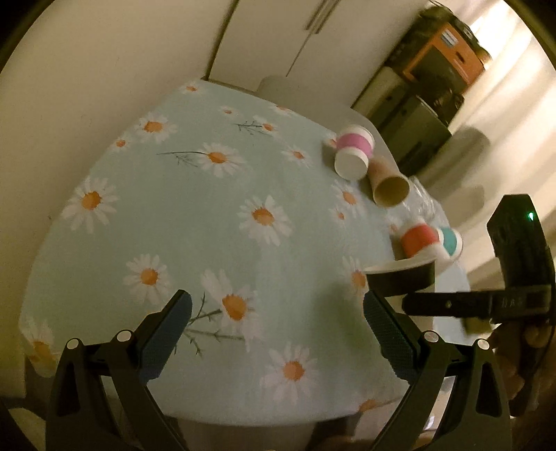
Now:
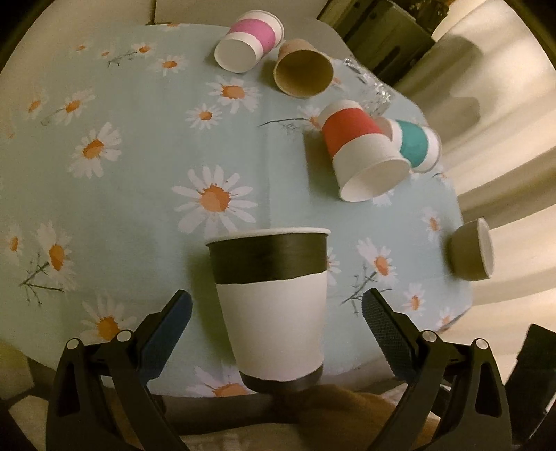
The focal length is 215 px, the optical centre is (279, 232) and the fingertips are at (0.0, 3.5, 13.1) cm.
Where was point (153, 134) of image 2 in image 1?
[312, 221]
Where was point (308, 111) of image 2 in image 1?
[388, 219]
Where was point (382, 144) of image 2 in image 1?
[440, 248]
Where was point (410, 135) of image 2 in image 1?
[447, 237]
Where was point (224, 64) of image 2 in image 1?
[340, 171]
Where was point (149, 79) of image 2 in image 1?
[288, 166]
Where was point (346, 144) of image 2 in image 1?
[422, 249]
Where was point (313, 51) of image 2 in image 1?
[402, 177]
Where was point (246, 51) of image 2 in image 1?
[360, 167]
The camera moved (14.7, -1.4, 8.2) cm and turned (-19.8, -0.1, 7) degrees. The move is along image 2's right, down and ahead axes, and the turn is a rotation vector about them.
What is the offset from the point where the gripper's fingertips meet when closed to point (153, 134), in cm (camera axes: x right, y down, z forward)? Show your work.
In image 1: (312, 221)
Lens distortion: too large to triangulate
Estimated depth ≈ 15.5 cm
Right of the camera ≈ -11.4 cm
Down from the camera ≈ -8.9 cm
Offset = (right, down, depth) − fingertips = (-11.4, -8.9, 15.5) − (0.0, 3.5, 13.1) = (-11.4, -12.4, 2.4) cm
Between the fingers? no
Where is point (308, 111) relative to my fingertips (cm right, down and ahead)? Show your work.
In image 1: (388, 219)
Lens distortion: too large to triangulate
Estimated depth ≈ 22.9 cm
Right of the camera ≈ 3.5 cm
Down from the camera ≈ -14.6 cm
Offset = (right, down, depth) − fingertips = (3.5, -14.6, 22.9) − (0.0, 3.5, 13.1) = (3.5, -18.1, 9.8) cm
Between the fingers? no
